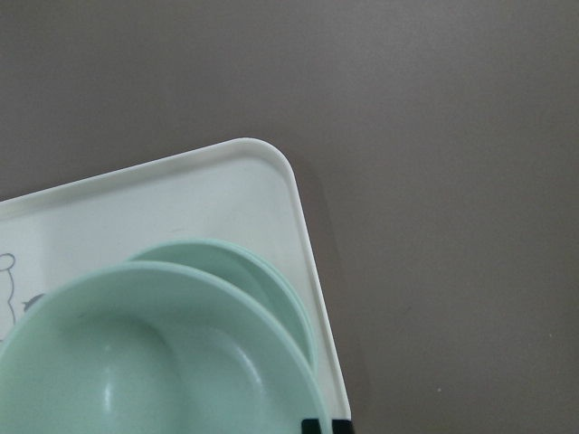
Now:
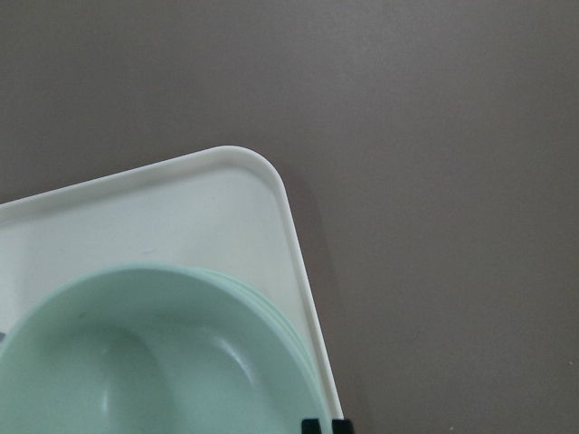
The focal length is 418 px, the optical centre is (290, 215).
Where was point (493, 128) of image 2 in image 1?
[484, 123]
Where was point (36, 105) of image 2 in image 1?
[80, 102]
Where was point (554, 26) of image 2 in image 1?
[543, 29]
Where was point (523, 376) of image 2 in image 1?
[506, 346]
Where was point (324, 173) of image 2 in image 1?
[330, 162]
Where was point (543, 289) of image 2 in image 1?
[526, 269]
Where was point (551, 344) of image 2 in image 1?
[533, 319]
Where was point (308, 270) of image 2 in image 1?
[314, 249]
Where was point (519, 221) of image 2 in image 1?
[506, 207]
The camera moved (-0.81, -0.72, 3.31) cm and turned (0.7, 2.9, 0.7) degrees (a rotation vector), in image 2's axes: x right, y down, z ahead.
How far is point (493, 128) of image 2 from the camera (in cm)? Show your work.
Same point in image 1: (484, 123)
Lens distortion: small
Without the rotation = (484, 123) rotated by (-0.7, -2.9, -0.7) degrees = (457, 128)
Parallax in x = 457 − 493 = -36 px
Pixels from centre = 457 − 290 = 167 px
Depth = (focal length × move right − pixels from centre × move ahead) ÷ parallax = (418 × (-0.81) − 167 × 3.31) ÷ (-36) = (-338.58 − 552.77) ÷ (-36) = -891.35 ÷ (-36) = 24.8 cm
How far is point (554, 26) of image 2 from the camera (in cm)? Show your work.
Same point in image 1: (543, 29)
Lens distortion: small
Without the rotation = (543, 29) rotated by (-0.7, -2.9, -0.7) degrees = (512, 37)
Parallax in x = 512 − 554 = -42 px
Pixels from centre = 512 − 290 = 222 px
Depth = (focal length × move right − pixels from centre × move ahead) ÷ parallax = (418 × (-0.81) − 222 × 3.31) ÷ (-42) = (-338.58 − 734.82) ÷ (-42) = -1073.4 ÷ (-42) = 25.6 cm
